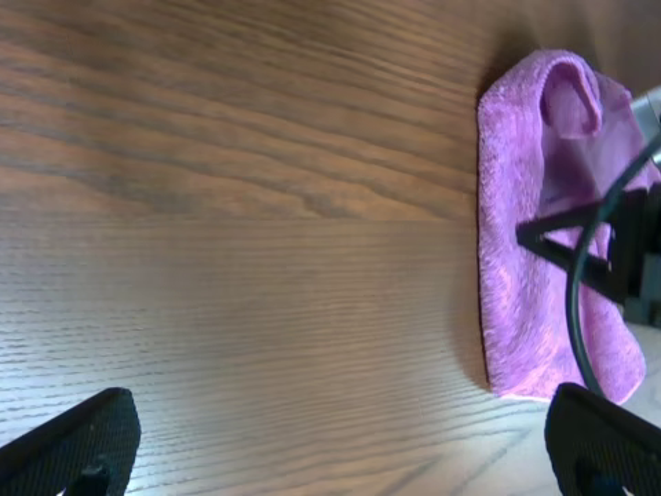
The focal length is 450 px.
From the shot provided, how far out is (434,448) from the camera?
33.2cm

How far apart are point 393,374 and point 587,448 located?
9.27 inches

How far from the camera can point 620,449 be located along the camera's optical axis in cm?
6.5

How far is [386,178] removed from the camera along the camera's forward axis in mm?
274

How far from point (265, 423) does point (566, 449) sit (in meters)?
0.208

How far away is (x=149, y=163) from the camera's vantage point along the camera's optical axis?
207 mm

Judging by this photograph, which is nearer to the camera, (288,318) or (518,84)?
(288,318)

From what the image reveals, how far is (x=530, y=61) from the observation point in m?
0.294

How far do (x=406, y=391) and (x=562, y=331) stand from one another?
0.144 meters

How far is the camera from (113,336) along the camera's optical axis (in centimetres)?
21.0

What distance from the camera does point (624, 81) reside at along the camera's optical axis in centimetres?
38.0

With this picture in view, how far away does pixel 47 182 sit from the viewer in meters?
0.188

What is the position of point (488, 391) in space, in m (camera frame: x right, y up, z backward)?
(0.125, -0.114, -0.353)

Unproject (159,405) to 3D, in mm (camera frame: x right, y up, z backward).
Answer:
(-87, -80, -226)

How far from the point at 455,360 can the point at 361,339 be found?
0.292 feet

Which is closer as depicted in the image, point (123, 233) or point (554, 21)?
point (123, 233)

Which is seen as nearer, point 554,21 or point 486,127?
point 486,127

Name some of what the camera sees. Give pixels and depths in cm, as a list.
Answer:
- cloth [512, 290]: 32.9 cm
